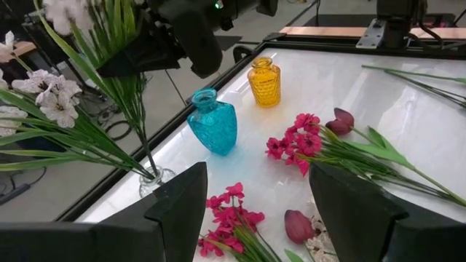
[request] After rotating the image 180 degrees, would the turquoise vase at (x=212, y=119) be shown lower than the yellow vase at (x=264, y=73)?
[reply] No
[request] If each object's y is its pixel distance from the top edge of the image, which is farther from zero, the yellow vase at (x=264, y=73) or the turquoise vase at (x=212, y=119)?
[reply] The turquoise vase
